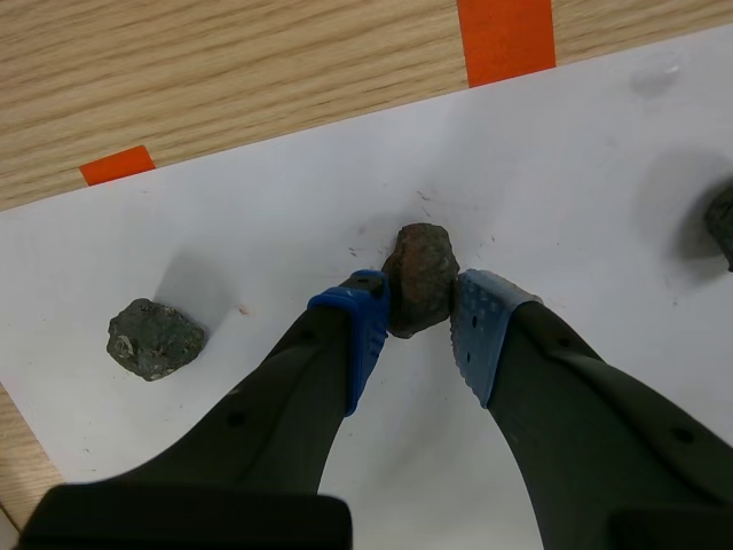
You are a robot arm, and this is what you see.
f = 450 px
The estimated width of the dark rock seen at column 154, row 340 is 0.9 inches.
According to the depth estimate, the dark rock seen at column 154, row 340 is 4.7 inches from the camera.
